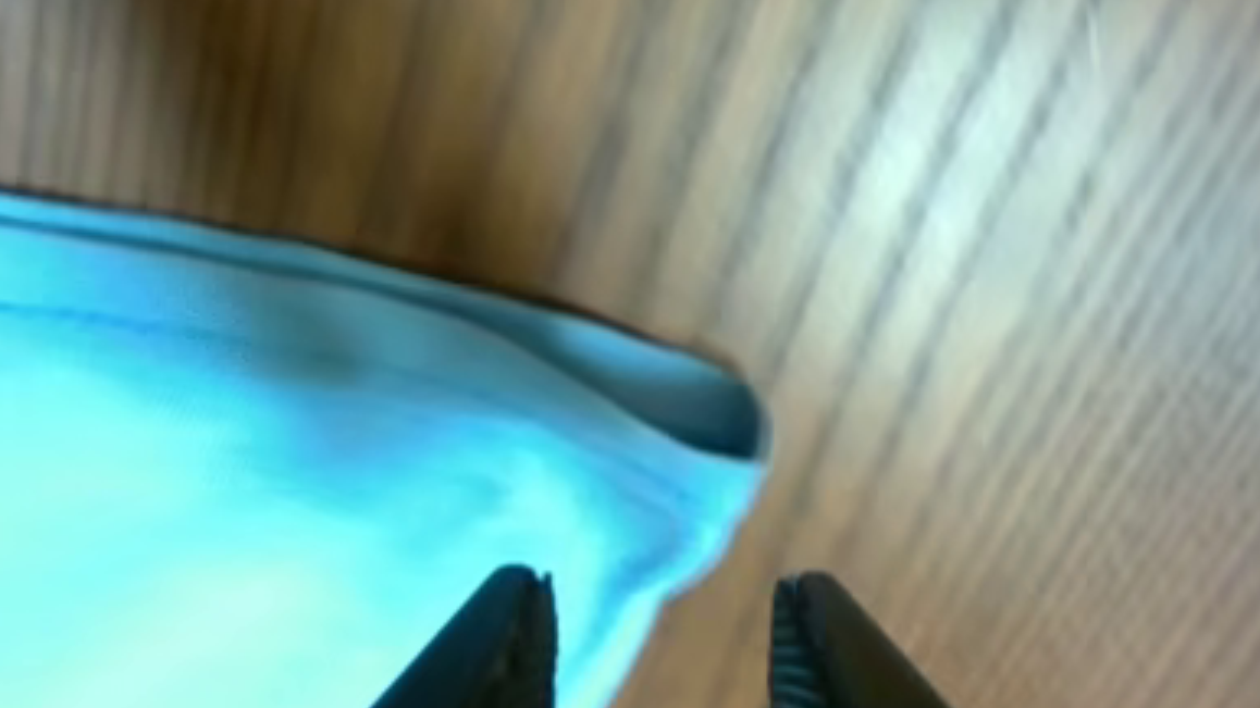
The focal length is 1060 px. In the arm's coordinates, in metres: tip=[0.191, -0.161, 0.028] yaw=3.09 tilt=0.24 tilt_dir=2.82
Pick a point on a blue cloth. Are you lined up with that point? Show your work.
Blue cloth: pixel (93, 471)
Going straight down, the gripper lands at: (588, 386)
Offset right in the picture ≈ -0.057 m
Offset up in the picture ≈ -0.004 m
Picture right, in the arm's axes = (cos(yaw), sin(yaw)) = (cos(3.09), sin(3.09)) = (-0.999, 0.052)
Picture up, in the arm's axes = (-sin(yaw), cos(yaw)) = (-0.052, -0.999)
Move = offset right × picture right + offset up × picture up = -0.057 × (-0.999, 0.052) + (-0.004) × (-0.052, -0.999) = (0.057, 0.001) m
Target = tip + move = (0.191, -0.161) + (0.057, 0.001) = (0.248, -0.160) m
Length of the move = √(0.057² + 0.001²) = 0.057 m
Lined up (within 0.02 m)? 0.057 ≥ 0.02, so no
